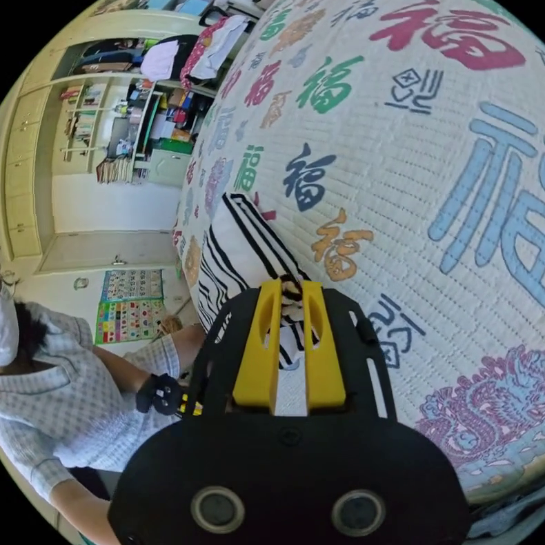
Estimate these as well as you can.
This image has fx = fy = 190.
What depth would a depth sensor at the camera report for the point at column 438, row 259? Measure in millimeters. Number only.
91
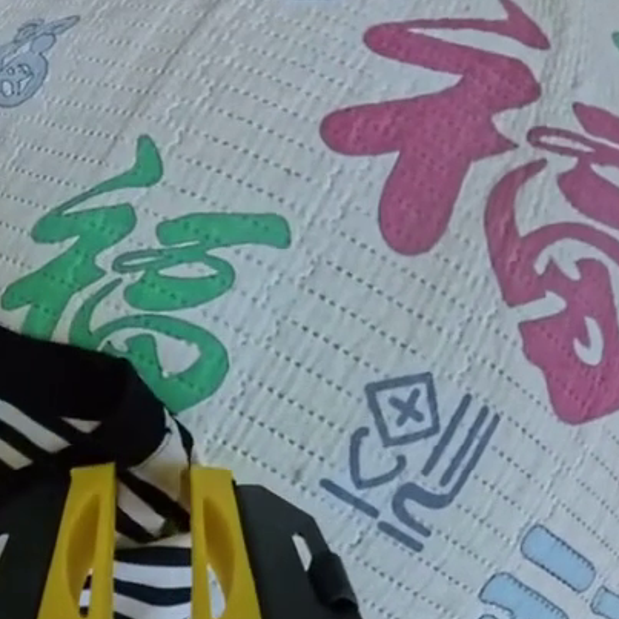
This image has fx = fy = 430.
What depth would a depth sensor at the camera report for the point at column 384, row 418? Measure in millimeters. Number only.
136
